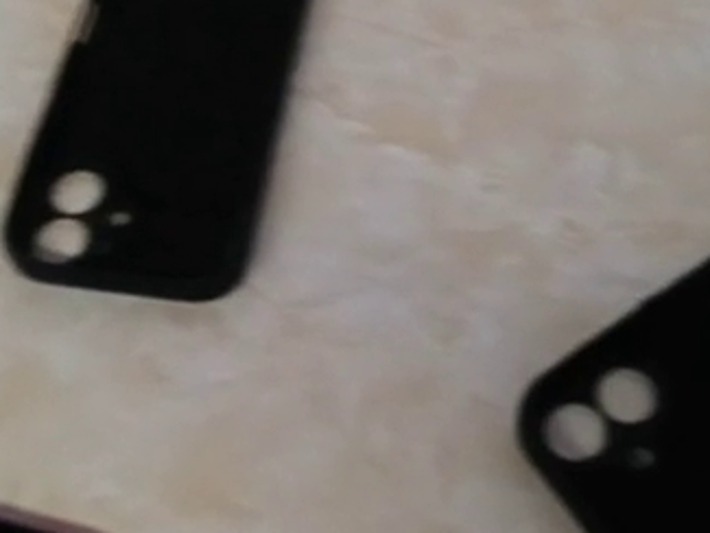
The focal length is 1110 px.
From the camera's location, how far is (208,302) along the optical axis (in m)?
0.323

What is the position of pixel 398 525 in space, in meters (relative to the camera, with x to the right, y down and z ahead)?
(0.011, 0.068, 0.288)

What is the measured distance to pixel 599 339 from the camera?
30.6 cm

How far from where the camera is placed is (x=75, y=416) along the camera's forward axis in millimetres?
308

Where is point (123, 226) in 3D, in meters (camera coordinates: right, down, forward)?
(-0.070, -0.012, 0.333)

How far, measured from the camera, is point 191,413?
30.6 cm

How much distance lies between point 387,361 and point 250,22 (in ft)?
0.422

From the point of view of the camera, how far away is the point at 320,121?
0.354 meters

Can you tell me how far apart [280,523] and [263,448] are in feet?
0.071

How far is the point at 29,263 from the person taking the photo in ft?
1.078

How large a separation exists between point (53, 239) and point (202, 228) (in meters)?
0.047

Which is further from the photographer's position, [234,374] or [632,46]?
[632,46]

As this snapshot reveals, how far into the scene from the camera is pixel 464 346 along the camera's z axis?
0.313 m

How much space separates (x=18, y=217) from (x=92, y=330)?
46mm

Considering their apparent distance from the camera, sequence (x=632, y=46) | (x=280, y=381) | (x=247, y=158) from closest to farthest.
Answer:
(x=280, y=381) < (x=247, y=158) < (x=632, y=46)

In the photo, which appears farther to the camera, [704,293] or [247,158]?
[247,158]

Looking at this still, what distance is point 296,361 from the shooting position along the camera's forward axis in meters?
0.313

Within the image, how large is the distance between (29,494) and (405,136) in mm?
157

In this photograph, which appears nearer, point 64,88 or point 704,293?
point 704,293

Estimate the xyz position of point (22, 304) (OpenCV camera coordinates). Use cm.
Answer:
(-9.9, 1.2, 32.6)

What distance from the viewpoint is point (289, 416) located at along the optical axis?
1.001 ft

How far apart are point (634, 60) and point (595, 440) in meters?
0.136

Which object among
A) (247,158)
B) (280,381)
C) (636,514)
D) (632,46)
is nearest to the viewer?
(636,514)
